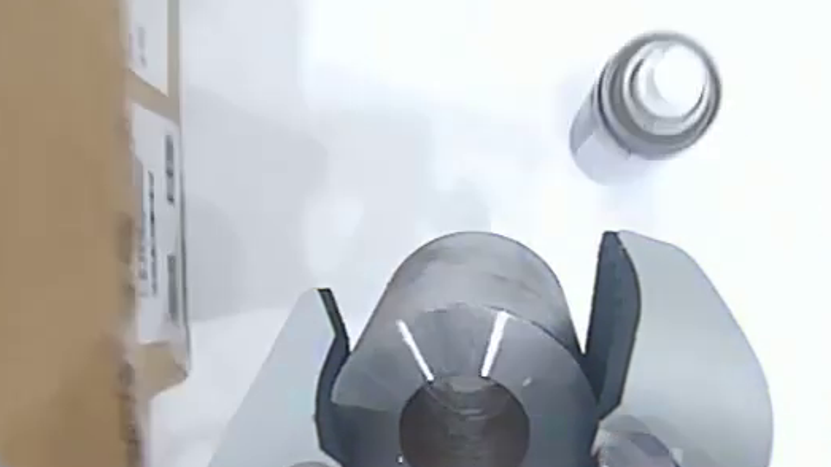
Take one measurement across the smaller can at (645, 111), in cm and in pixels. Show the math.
True size ≈ 4.2 cm
Edge pixels: (602, 68), (684, 150)
Size in pixels = √((684 − 602)² + (150 − 68)²) = 116 px
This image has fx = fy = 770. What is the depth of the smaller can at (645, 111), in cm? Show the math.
Distance from the camera = focal length × true size / size in pixels = 770 × 4.2 / 116 = 27.9 cm
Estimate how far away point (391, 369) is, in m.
0.11
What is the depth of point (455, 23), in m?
0.37
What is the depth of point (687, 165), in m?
0.38
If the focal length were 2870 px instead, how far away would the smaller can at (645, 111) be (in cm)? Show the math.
Distance from the camera = focal length × true size / size in pixels = 2870 × 4.2 / 116 = 103.9 cm
